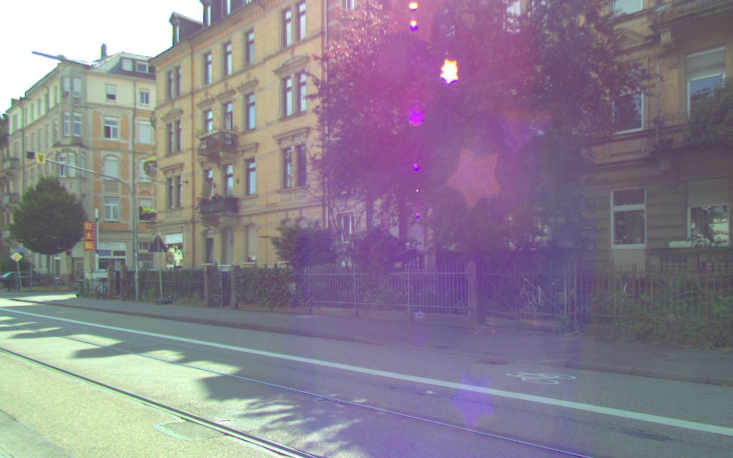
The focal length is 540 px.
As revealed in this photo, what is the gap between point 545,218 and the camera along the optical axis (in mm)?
11361

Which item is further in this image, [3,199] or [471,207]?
[3,199]

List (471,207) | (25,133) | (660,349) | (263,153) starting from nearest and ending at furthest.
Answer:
1. (660,349)
2. (471,207)
3. (263,153)
4. (25,133)

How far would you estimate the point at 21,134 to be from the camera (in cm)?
6374

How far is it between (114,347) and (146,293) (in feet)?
53.0

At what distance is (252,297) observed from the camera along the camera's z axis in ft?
62.5

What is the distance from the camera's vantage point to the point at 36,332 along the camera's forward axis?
13966mm

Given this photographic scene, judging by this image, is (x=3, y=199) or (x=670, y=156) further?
(x=3, y=199)

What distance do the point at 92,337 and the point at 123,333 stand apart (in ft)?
2.97

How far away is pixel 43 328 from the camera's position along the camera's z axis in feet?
49.2

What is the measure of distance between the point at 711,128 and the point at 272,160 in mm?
21160

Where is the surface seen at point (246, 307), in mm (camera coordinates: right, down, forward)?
(-4199, 2755, 19450)

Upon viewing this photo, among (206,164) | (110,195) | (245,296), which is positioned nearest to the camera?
(245,296)

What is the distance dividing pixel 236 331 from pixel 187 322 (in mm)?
3800

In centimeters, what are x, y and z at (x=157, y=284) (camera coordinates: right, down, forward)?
(-959, 252, 2582)

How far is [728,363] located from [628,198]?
42.0ft

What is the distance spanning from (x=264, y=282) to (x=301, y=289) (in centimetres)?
182

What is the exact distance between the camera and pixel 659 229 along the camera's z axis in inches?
595

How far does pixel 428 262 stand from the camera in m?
18.7

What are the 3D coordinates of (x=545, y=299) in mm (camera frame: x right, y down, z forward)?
(4722, 1823, 13818)

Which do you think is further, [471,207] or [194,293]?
[194,293]

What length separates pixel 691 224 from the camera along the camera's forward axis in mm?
14794

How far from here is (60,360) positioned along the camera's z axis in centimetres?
933
